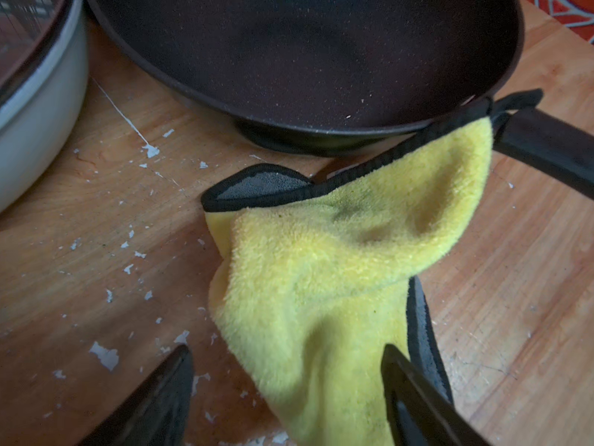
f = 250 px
| the cloth located at (328,262)/the spot at (467,297) closer to camera | cloth located at (328,262) |
| estimated 3D distance, the cloth located at (328,262) to the pan handle located at (560,155) (cm) | 12.5 |
| nearer of the spot at (146,250) and the pan handle located at (560,155) | pan handle located at (560,155) |
| the spot at (413,327) vs the spot at (445,17) farther | spot at (445,17) |
| nearer item, the spot at (46,361) vs the spot at (496,228) | spot at (46,361) |
| the spot at (97,293) camera depth (cm) | 15.5 |
